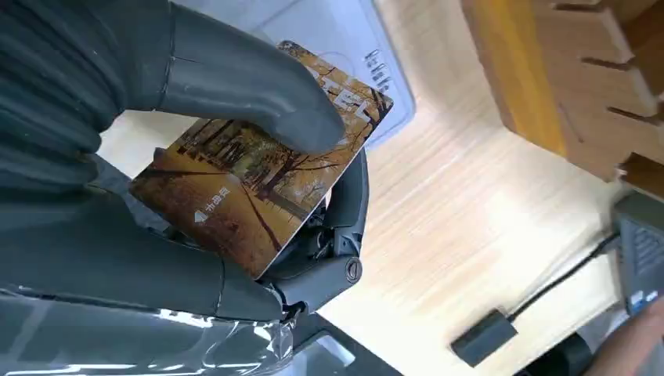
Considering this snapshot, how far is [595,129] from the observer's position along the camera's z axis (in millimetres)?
176

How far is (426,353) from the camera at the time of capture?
0.408 metres

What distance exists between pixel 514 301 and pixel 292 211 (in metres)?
0.410

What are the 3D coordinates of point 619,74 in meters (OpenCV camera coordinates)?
(0.120, -0.048, 0.140)

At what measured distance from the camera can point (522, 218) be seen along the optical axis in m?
0.340

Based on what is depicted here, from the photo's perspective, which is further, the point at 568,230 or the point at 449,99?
the point at 568,230

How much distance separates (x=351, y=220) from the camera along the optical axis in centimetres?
13.6

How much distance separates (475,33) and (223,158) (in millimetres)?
186

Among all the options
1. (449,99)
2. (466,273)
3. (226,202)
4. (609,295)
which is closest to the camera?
(226,202)

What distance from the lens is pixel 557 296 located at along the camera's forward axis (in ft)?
1.464

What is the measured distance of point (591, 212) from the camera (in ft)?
1.239

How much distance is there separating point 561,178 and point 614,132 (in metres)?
0.184

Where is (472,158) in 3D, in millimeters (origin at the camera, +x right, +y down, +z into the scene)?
(115, -26, 277)

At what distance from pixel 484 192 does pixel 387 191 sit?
100 millimetres

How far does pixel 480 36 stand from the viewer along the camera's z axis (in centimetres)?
21.5

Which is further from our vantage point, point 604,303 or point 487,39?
point 604,303

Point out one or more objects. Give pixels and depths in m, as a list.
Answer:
- card (258,189): 0.115 m

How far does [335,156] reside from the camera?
121 mm
